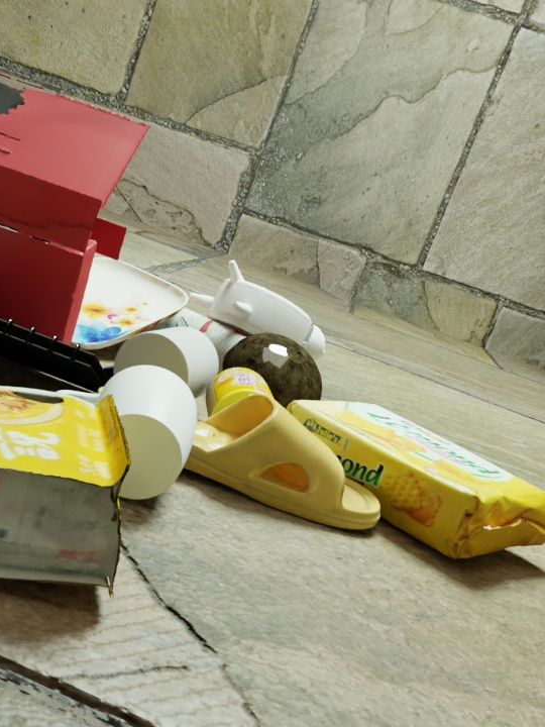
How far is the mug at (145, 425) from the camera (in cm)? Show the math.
Opposite edges: (113, 374), (176, 480)
True size ~ 9.3 cm
Apparent size = sqrt((176 - 113)**2 + (480 - 374)**2) = 123 px
Focal length ~ 930 px
Distance from the camera = focal length * true size / apparent size = 930 * 9.3 / 123 = 70.3 cm
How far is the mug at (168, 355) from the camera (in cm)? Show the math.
Opposite edges: (123, 342), (220, 369)
True size ~ 10.2 cm
Apparent size = sqrt((220 - 123)**2 + (369 - 342)**2) = 101 px
Distance from the camera = focal length * true size / apparent size = 930 * 10.2 / 101 = 93.9 cm
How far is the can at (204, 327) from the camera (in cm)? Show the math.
Opposite edges: (154, 327), (246, 336)
True size ~ 11.4 cm
Apparent size = sqrt((246 - 154)**2 + (336 - 327)**2) = 92 px
Distance from the camera = focal length * true size / apparent size = 930 * 11.4 / 92 = 115.2 cm
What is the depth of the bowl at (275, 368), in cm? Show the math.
Opposite edges: (234, 345), (321, 398)
True size ~ 11.4 cm
Apparent size = sqrt((321 - 234)**2 + (398 - 345)**2) = 102 px
Distance from the camera = focal length * true size / apparent size = 930 * 11.4 / 102 = 103.9 cm
